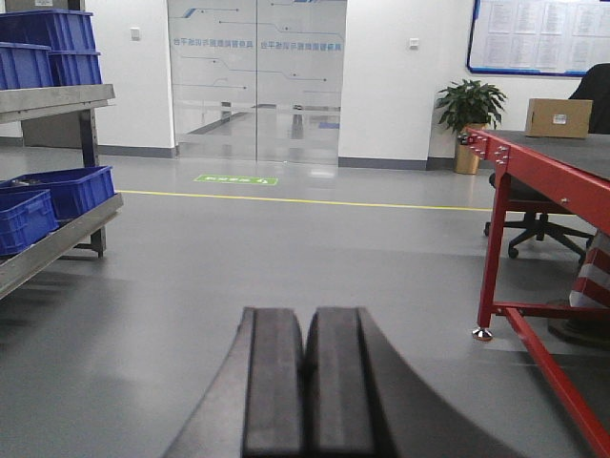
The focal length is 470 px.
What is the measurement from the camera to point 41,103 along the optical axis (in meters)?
1.714

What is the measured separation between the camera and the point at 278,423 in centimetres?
7.8

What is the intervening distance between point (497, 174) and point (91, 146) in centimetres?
190.8

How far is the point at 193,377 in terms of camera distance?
1.599m

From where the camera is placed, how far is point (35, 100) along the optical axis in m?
1.683

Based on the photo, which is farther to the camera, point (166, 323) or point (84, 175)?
point (84, 175)

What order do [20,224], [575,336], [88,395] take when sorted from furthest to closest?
[575,336], [20,224], [88,395]

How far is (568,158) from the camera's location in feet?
4.837

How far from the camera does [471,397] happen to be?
5.106ft

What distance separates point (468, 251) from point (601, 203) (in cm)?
174.0

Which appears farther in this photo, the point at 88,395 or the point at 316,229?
the point at 316,229

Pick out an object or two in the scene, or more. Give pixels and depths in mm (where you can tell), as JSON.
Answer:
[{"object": "long red-framed metal table", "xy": [534, 170], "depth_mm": 1534}, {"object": "frosted glass doors", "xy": [257, 76]}, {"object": "black wheeled office chair", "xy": [534, 224], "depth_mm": 2847}, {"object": "tall golden pot", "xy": [466, 160]}]

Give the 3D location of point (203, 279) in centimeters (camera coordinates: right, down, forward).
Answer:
(-49.8, 32.3, 232.5)

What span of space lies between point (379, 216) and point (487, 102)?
2068 mm

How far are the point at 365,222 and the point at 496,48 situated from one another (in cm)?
287.0

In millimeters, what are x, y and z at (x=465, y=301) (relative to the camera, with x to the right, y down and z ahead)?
(754, 407, 2201)

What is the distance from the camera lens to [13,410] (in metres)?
1.420

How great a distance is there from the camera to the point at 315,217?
3360 mm
